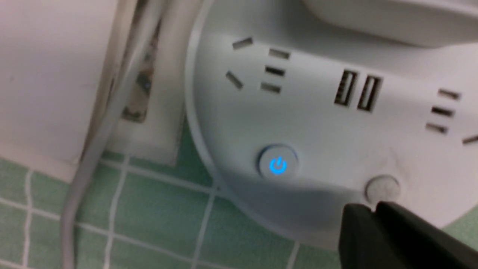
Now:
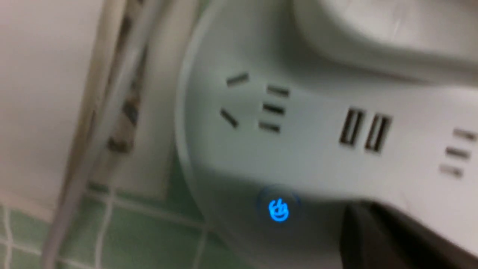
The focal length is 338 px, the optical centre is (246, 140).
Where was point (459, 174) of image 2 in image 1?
[444, 131]
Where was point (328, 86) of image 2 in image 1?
[324, 49]
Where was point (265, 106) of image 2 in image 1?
[267, 68]
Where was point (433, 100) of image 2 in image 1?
[420, 61]
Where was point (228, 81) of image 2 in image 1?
[234, 44]
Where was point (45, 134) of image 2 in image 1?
[69, 94]
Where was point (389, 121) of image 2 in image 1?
[380, 82]
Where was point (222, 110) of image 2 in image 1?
[228, 73]
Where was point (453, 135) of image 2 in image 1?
[438, 95]
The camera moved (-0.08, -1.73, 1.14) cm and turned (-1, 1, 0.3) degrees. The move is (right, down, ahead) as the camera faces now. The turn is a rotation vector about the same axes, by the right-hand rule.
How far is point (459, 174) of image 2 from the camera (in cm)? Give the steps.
Same point in image 1: (444, 131)
Lens distortion: small
With the camera's turn undone = (444, 131) rotated by (1, -1, -0.3) degrees = (436, 124)
Parallax in y = 124 − 174 = -50 px
Pixels from centre = 124 − 140 = -16 px
Depth = (focal length × move down − pixels from centre × move ahead) / parallax = (338 × (-1.73) − (-16) × 1.14) / (-50) = (-584.74 − (-18.24)) / (-50) = -566.5 / (-50) = 11.3 cm
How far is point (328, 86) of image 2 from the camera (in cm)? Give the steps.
Same point in image 1: (324, 49)
Lens distortion: small
With the camera's turn undone = (324, 49) rotated by (1, -1, -0.3) degrees = (318, 43)
Parallax in y = 43 − 86 = -43 px
Pixels from centre = 43 − 140 = -97 px
Depth = (focal length × move down − pixels from centre × move ahead) / parallax = (338 × (-1.73) − (-97) × 1.14) / (-43) = (-584.74 − (-110.58)) / (-43) = -474.16 / (-43) = 11.0 cm
